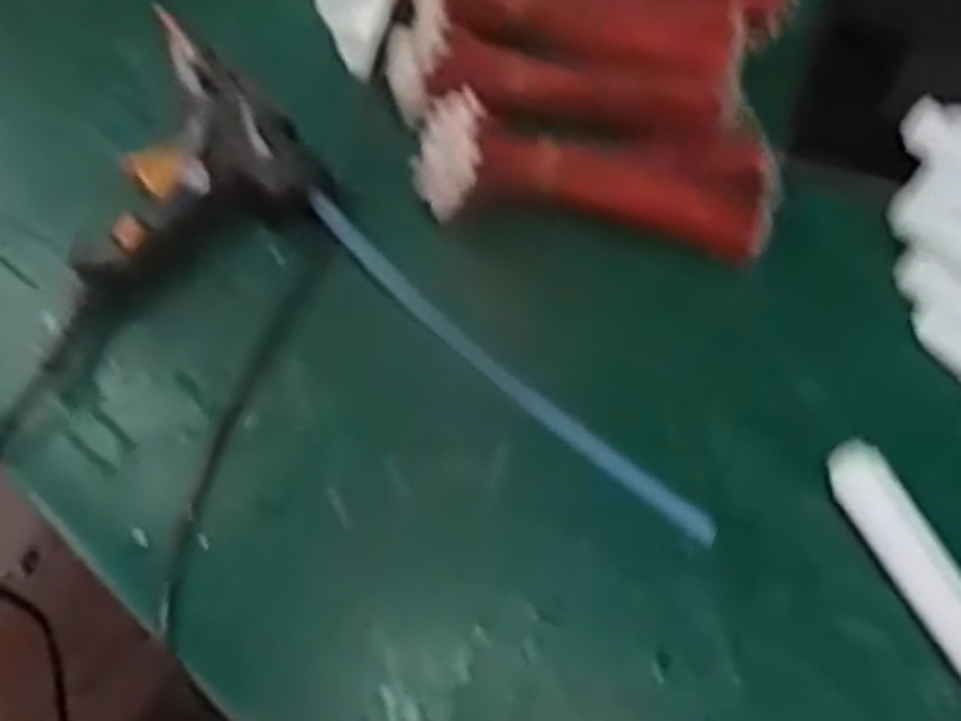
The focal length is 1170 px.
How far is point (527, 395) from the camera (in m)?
0.446
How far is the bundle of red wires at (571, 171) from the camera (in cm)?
46.4
